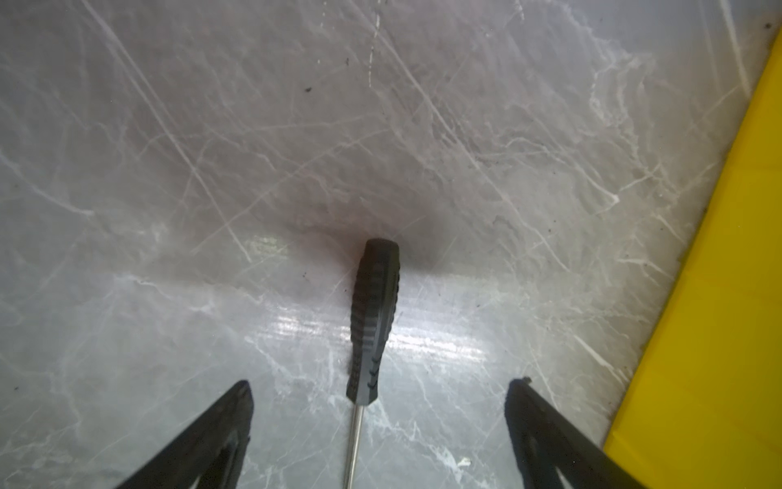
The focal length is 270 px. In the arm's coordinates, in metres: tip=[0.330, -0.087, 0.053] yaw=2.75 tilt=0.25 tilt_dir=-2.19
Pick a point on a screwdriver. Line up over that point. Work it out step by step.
Screwdriver: pixel (376, 289)
Spot straight below the gripper: (377, 351)
Gap right in the picture: about 0.000 m
Gap up in the picture: about 0.029 m
Picture right, in the arm's axes = (cos(yaw), sin(yaw)) = (cos(2.75), sin(2.75)) = (-0.924, 0.382)
Picture up, in the arm's axes = (-sin(yaw), cos(yaw)) = (-0.382, -0.924)
Move = gap right * picture right + gap up * picture up = 0.000 * (-0.924, 0.382) + 0.029 * (-0.382, -0.924) = (-0.011, -0.027) m
Target = tip + move = (0.330, -0.087) + (-0.011, -0.027) = (0.319, -0.114) m
Distance to move = sqrt((-0.011)^2 + (-0.027)^2) = 0.029 m
Lined up to begin with (within 0.02 m)? 0.029 >= 0.02, so no
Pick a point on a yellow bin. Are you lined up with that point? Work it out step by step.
Yellow bin: pixel (696, 430)
Spot straight below the gripper: (377, 351)
Gap right in the picture: about 0.137 m
Gap up in the picture: about -0.030 m
Picture right, in the arm's axes = (cos(yaw), sin(yaw)) = (cos(2.75), sin(2.75)) = (-0.924, 0.382)
Picture up, in the arm's axes = (-sin(yaw), cos(yaw)) = (-0.382, -0.924)
Move = gap right * picture right + gap up * picture up = 0.137 * (-0.924, 0.382) + (-0.030) * (-0.382, -0.924) = (-0.115, 0.080) m
Target = tip + move = (0.330, -0.087) + (-0.115, 0.080) = (0.215, -0.007) m
Distance to move = sqrt((-0.115)^2 + 0.080^2) = 0.140 m
Lined up (within 0.02 m)? 0.140 >= 0.02, so no
